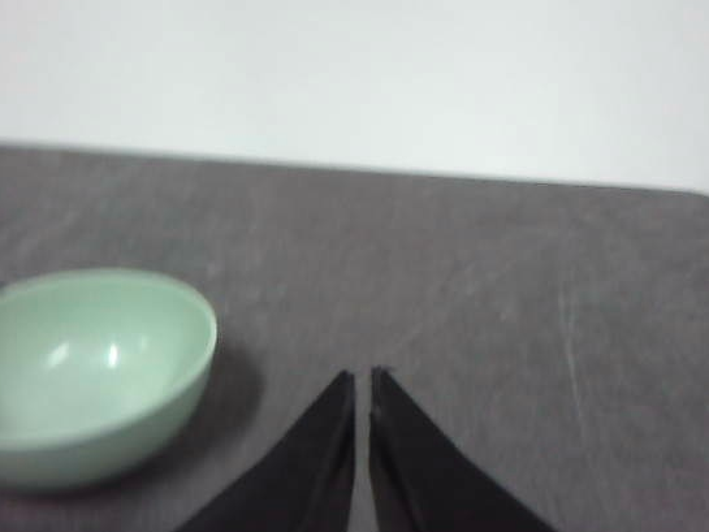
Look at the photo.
Q1. How much farther off is the spot at pixel (363, 106) than the spot at pixel (152, 320), in centimeters? Format: JSON
A1. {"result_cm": 33.2}

Q2. What's the camera's distance to the bowl at (72, 373), in centimeters? Format: JSON
A2. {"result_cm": 36.0}

Q3. what is distance between the spot at pixel (152, 320) and the bowl at (72, 373)
Use centimeters. Format: JSON
A3. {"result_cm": 5.8}

Q4. How long would a straight line from the spot at pixel (191, 462) to the spot at pixel (363, 106) be, in centimeters? Format: JSON
A4. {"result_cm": 49.0}

Q5. Say whether the spot at pixel (450, 381) sits closer to the lens than the spot at pixel (259, 436) does. Format: JSON
A5. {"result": false}

Q6. Along the optical axis, what's the offset from the spot at pixel (191, 462) to the spot at pixel (389, 220), in centimeters? Format: JSON
A6. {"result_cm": 29.4}

